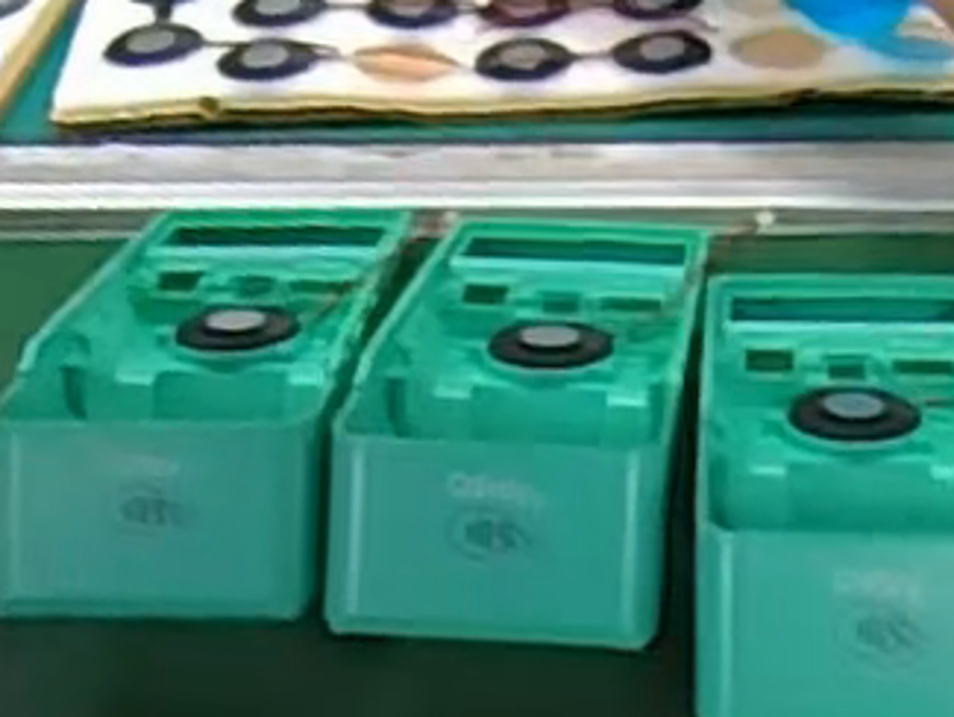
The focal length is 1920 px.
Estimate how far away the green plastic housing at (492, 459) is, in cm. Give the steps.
Endpoints: (514, 219), (514, 644)
Actual size: about 11.2 cm
Size in the image = 644 - 219 = 425 px
Depth = focal length * actual size / size in the image = 1920 * 11.2 / 425 = 50.6 cm
